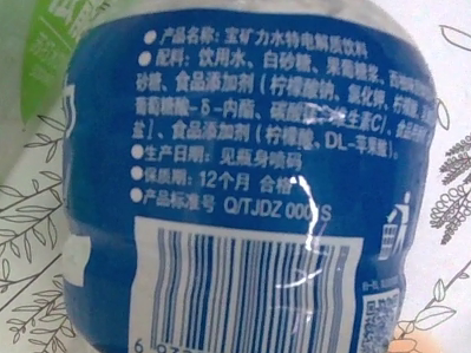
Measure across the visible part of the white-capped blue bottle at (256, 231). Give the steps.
True span ≈ 5.2 cm
Opposite edges: (72, 231), (413, 231)
Span in pixels = 413 - 72 = 341 px
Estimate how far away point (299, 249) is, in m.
0.062
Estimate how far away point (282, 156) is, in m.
0.060
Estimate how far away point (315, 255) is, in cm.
6.2
